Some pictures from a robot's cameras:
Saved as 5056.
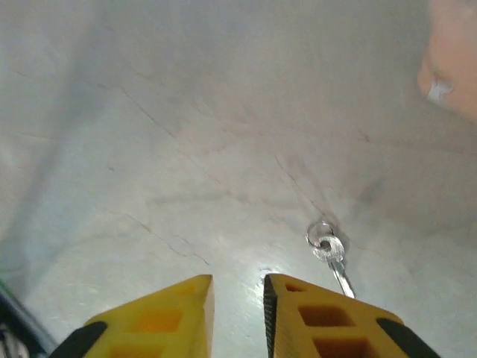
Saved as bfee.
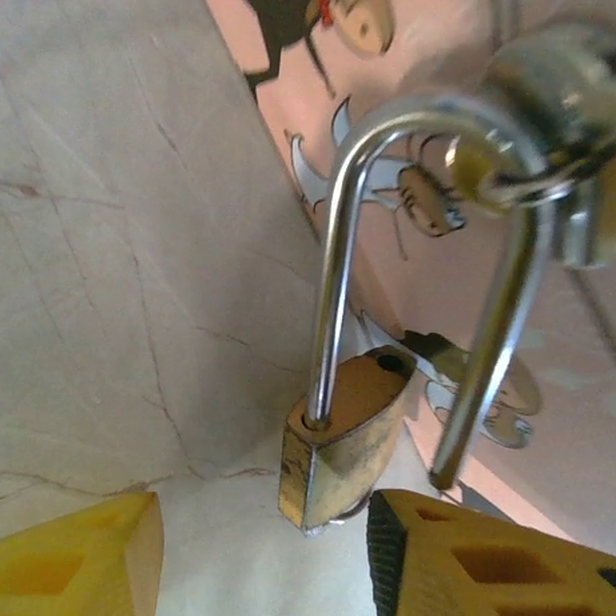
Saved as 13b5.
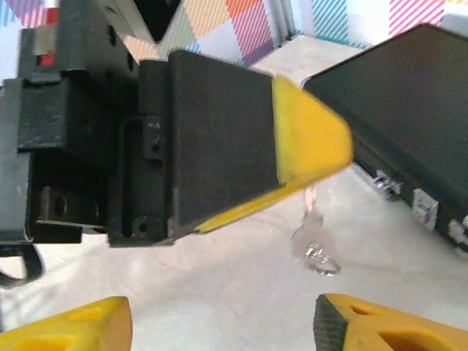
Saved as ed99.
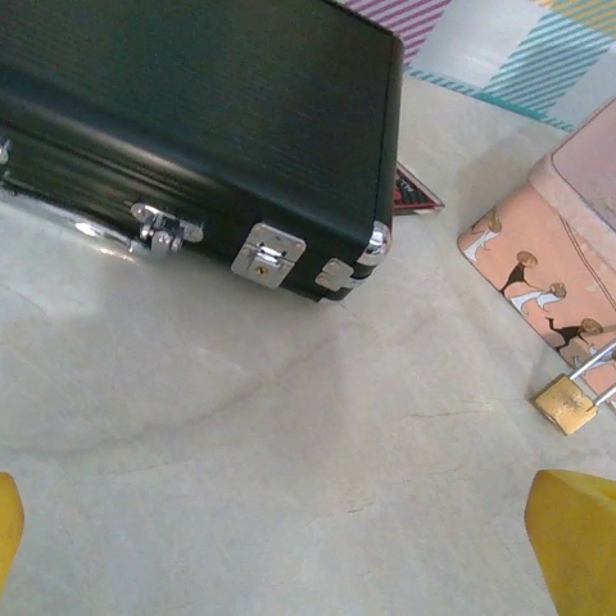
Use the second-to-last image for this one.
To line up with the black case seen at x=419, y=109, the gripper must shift right.
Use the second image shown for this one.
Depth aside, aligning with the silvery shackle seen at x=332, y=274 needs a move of 0.8 cm to the right and 4.7 cm up.
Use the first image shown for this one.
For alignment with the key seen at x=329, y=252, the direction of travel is right.
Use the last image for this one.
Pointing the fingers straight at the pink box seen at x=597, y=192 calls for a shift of 19.8 cm to the right and 0.3 cm up.
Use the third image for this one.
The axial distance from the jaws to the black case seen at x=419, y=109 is 30.4 cm.
